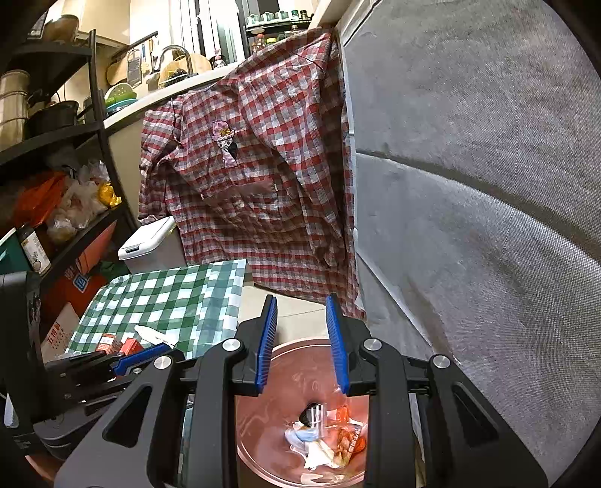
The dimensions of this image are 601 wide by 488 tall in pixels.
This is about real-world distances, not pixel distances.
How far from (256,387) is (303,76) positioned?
49.2cm

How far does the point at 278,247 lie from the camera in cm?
76.8

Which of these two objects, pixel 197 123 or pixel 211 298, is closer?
pixel 211 298

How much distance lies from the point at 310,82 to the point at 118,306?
65.8 centimetres

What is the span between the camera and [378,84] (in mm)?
218

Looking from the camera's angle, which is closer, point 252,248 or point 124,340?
point 124,340

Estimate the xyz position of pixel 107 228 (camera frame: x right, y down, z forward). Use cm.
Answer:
(-74.3, -6.7, 65.8)

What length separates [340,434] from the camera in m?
0.341

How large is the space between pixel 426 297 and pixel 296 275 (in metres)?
0.580

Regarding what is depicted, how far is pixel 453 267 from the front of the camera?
16.5 centimetres

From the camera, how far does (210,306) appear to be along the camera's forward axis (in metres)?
0.401

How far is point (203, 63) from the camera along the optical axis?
36.01 inches

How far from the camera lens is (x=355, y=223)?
451 millimetres

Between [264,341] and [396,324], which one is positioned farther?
[396,324]

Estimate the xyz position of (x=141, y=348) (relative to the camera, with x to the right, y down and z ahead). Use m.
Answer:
(-0.284, 0.184, 0.310)

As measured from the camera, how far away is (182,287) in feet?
1.518

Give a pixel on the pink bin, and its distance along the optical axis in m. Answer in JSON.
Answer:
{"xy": [301, 432], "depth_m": 0.354}

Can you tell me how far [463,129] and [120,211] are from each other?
3.383 ft
